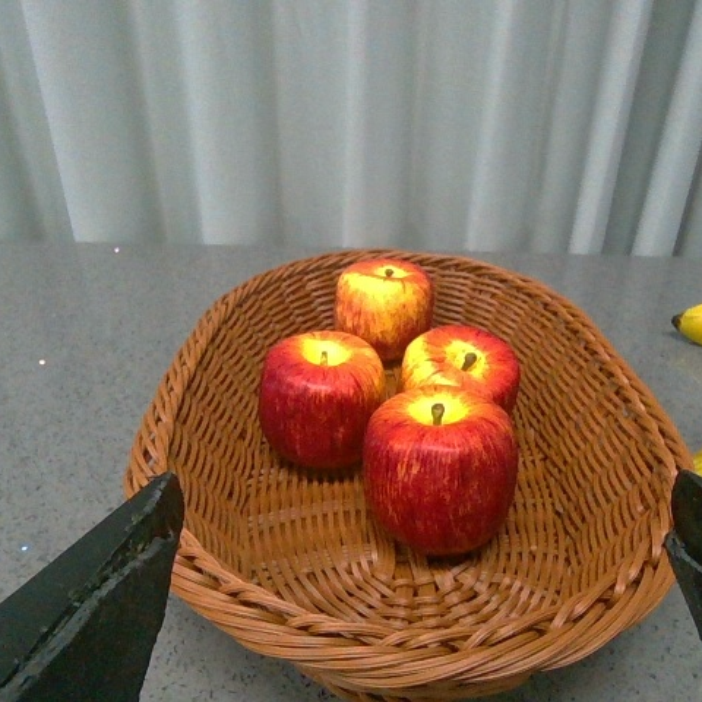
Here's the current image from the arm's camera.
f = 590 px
Seen from my wrist camera, is the apple basket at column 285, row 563 above or below my line, and how far, in millimetres? Return JSON. Positive means up. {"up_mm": -139}
How far is the apple basket laterally from where the fingertips are, in millimetres? Return JSON. Positive means right. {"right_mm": -44}
Moving forward 200 millimetres along where it's aimed, does the hand stay short of the apple basket? Return JSON. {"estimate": false}
